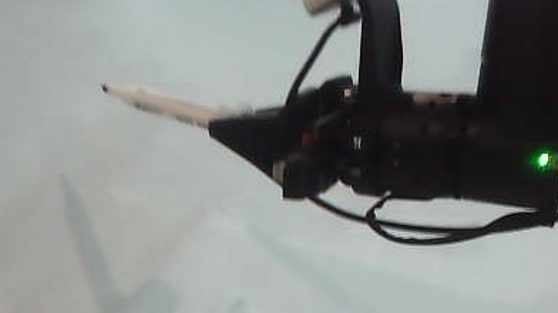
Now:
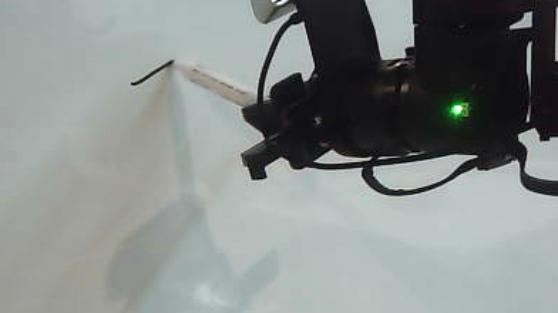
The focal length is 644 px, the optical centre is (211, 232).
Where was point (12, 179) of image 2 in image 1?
[46, 208]
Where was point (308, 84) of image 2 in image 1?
moved
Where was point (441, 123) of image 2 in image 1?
moved
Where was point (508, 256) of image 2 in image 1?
[552, 308]
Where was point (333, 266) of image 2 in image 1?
[368, 310]
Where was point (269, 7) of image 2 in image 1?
moved
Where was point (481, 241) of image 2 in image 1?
[524, 291]
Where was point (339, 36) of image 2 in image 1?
moved
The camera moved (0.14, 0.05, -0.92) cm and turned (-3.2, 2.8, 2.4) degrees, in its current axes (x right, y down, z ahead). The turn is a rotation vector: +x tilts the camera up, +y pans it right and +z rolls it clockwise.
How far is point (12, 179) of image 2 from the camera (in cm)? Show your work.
Same point in image 1: (46, 208)
Lens distortion: small
Corrected for the turn = (46, 208) rotated by (3.2, -2.8, -2.4) degrees = (10, 179)
Shift in x = 10 - 12 = -2 px, too small to triangulate
Estimated depth ≈ 52.6 cm
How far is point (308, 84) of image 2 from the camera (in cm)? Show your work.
Same point in image 1: it moved, so can't triangulate
Estimated depth ≈ 42.2 cm
